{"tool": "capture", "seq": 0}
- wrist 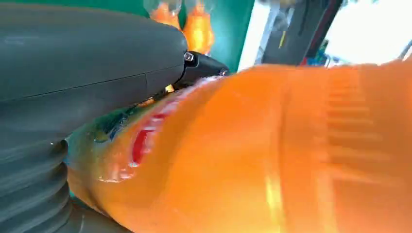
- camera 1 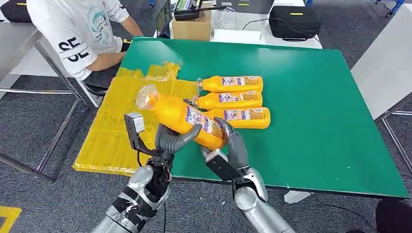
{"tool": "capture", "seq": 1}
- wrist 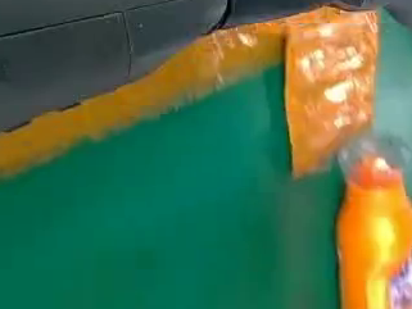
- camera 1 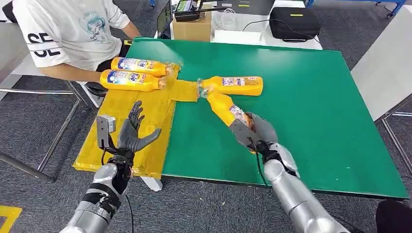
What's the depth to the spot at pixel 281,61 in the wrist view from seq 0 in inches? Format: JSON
{"result_in": 41.0}
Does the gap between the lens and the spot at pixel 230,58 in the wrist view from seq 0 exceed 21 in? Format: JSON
{"result": true}
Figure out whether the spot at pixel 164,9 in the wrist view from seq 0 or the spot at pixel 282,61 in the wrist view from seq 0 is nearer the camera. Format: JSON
{"result": "spot at pixel 164,9 in the wrist view from seq 0"}
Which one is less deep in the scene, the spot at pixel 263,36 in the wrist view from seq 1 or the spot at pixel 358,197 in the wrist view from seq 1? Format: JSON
{"result": "spot at pixel 263,36 in the wrist view from seq 1"}
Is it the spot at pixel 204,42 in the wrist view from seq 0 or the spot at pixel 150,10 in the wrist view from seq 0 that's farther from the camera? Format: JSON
{"result": "spot at pixel 204,42 in the wrist view from seq 0"}
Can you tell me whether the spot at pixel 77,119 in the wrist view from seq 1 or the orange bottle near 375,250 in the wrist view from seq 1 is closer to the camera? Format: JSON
{"result": "spot at pixel 77,119 in the wrist view from seq 1"}
